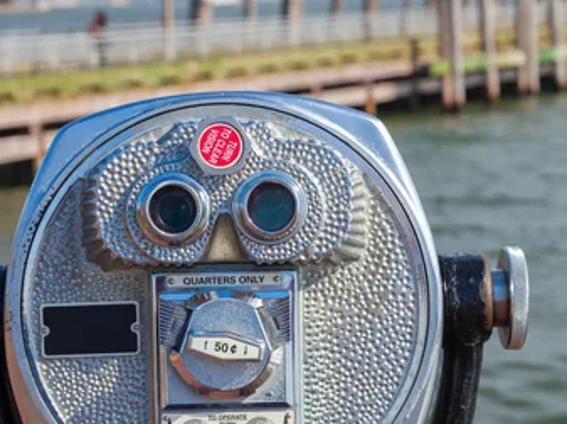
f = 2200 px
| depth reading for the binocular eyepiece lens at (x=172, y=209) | 4.8 ft |
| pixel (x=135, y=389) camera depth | 4.8 ft |
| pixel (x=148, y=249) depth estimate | 4.8 ft |
